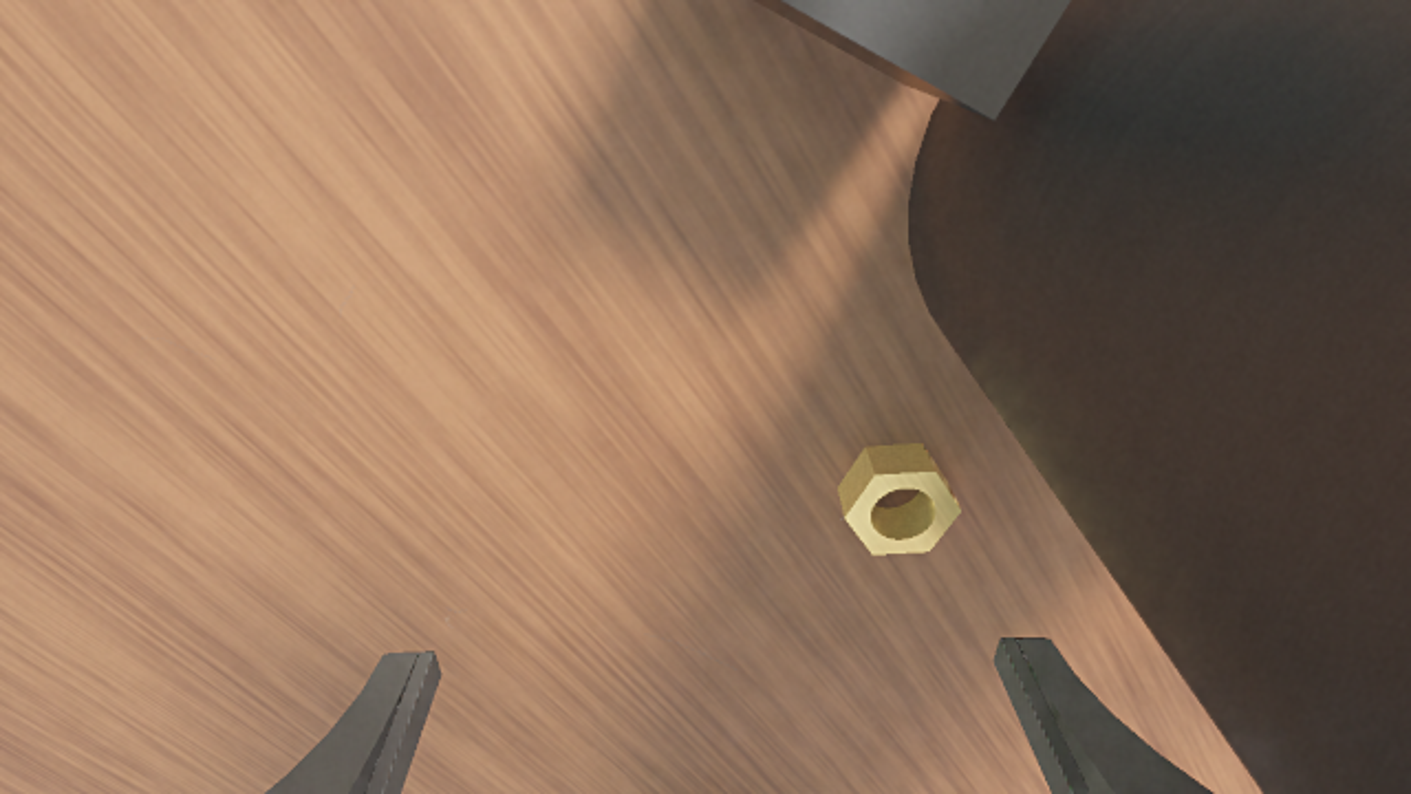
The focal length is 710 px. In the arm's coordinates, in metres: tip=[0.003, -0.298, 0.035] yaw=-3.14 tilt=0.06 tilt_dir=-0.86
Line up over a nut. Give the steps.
Nut: at (902, 519)
Where the gripper would land: (719, 562)
Gap right in the picture: about 0.031 m
Gap up in the picture: about 0.013 m
Picture right, in the arm's axes = (cos(yaw), sin(yaw)) = (cos(-3.14), sin(-3.14)) = (-1.000, -0.002)
Picture up, in the arm's axes = (-sin(yaw), cos(yaw)) = (0.002, -1.000)
Move = gap right * picture right + gap up * picture up = 0.031 * (-1.000, -0.002) + 0.013 * (0.002, -1.000) = (-0.031, -0.013) m
Goal = tip + move = (0.003, -0.298) + (-0.031, -0.013) = (-0.028, -0.311) m
Distance to move = sqrt((-0.031)^2 + (-0.013)^2) = 0.034 m
Lined up to begin with (within 0.02 m)? 0.034 >= 0.02, so no
